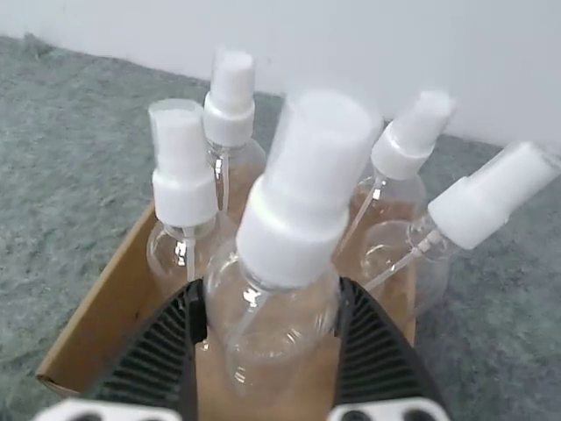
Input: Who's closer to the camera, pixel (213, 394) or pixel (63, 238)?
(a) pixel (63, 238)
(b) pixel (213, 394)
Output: b
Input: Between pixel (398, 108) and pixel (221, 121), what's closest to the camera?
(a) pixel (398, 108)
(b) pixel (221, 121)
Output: b
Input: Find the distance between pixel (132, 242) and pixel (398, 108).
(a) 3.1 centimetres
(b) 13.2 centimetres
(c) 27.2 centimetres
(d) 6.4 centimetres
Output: c
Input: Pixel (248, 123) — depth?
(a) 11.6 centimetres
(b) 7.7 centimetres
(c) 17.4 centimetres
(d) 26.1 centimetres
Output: c
